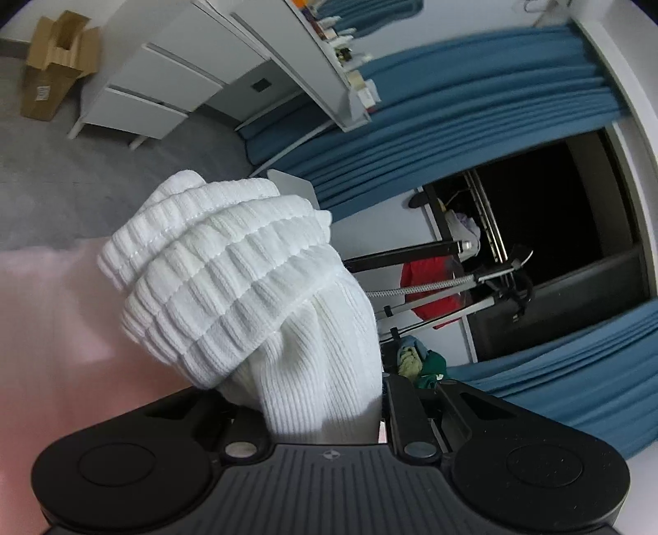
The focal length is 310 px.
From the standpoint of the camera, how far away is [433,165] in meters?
1.59

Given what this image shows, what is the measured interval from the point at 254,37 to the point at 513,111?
59.27 inches

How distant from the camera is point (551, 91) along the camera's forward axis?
1262 millimetres

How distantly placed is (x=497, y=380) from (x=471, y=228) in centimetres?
118.2

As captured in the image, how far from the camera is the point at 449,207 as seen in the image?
2284 millimetres

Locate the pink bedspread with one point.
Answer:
[49, 329]

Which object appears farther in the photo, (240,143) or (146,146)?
(240,143)

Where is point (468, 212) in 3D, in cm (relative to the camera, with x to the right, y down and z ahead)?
(105.0, -56.0, 222.3)

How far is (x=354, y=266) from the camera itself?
1031mm

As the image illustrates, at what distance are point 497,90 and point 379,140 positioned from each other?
83.5 centimetres

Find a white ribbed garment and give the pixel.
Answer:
(255, 296)

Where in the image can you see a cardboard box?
[54,66]

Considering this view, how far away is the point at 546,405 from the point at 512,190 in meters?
1.44

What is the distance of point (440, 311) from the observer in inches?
53.90

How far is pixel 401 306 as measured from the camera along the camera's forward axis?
1393 mm

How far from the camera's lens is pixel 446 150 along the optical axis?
1550mm

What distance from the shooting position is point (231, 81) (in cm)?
83.1

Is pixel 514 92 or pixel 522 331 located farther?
pixel 522 331

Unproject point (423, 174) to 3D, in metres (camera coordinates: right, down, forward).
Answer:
(0.501, -0.612, 1.616)

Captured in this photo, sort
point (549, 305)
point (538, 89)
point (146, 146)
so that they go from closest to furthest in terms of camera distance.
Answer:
point (146, 146)
point (538, 89)
point (549, 305)
